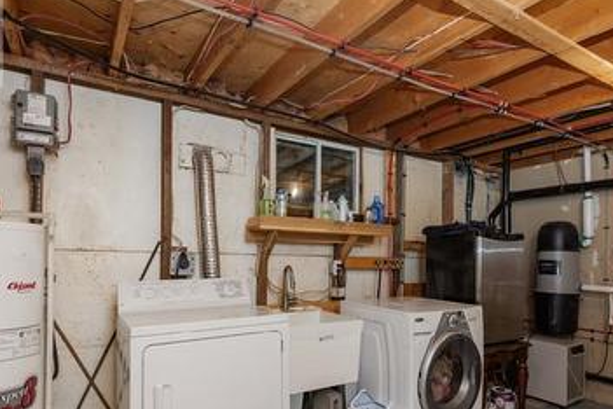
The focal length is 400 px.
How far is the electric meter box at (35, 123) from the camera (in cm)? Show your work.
Endpoints: (35, 91), (35, 146)
Actual size ~ 28.3 cm
Size in the image = 146 - 91 = 55 px
Depth = focal length * actual size / size in the image = 400 * 28.3 / 55 = 205.8 cm
